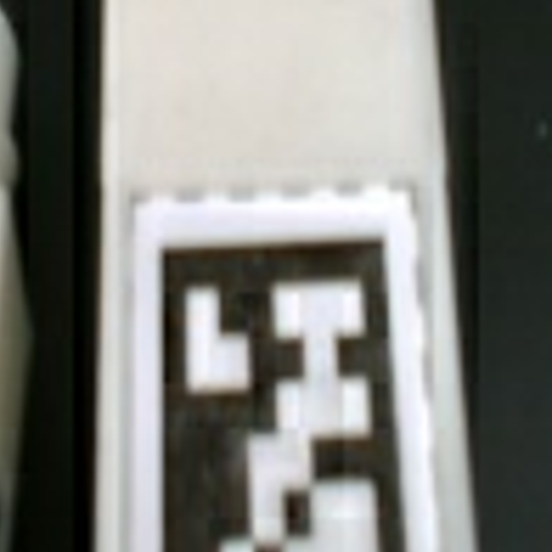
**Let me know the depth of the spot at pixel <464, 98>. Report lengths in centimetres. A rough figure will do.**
~17 cm

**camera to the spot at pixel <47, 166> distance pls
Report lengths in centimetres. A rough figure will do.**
~16 cm

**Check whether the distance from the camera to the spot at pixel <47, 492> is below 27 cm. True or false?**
True

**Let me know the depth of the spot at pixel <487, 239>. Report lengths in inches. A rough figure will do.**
~7 in

